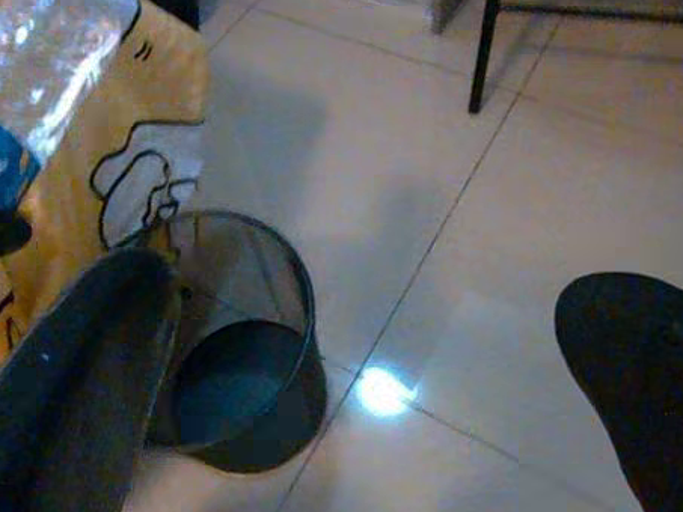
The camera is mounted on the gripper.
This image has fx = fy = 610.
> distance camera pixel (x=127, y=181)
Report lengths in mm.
595 mm
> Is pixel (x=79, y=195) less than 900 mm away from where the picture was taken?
Yes
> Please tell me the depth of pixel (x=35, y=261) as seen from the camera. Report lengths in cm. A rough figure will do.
48 cm
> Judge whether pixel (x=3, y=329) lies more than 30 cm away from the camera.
Yes
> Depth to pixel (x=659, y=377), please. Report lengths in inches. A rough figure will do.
3 in
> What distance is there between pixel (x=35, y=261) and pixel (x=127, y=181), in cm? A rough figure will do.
14 cm
